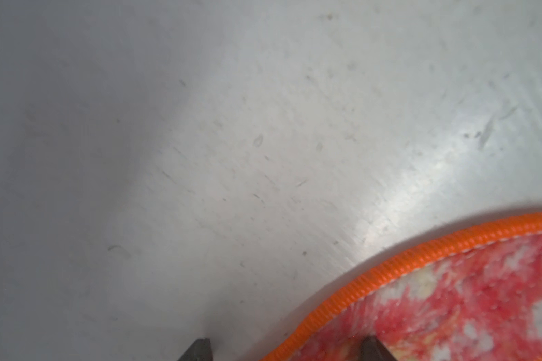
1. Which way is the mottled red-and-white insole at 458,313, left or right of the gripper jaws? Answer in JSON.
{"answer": "right"}
